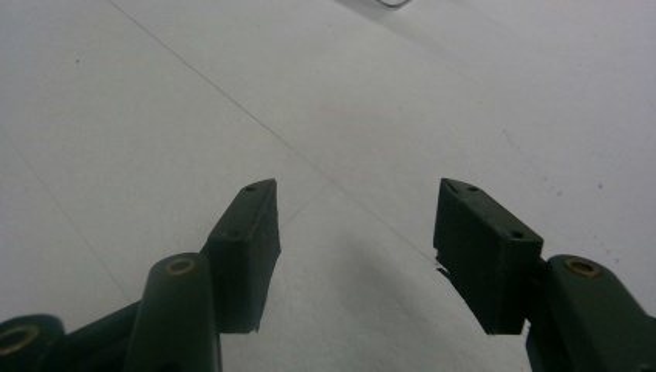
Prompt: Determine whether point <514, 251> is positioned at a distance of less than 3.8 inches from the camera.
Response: Yes

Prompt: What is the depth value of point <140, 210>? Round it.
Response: 6 inches

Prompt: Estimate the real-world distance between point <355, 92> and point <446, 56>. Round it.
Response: 3 inches

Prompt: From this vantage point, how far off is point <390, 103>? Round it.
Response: 7 inches

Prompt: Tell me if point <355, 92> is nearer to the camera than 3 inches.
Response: No

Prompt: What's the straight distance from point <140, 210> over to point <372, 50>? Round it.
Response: 6 inches

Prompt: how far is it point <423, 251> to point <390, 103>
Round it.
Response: 3 inches

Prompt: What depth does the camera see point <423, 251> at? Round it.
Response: 6 inches

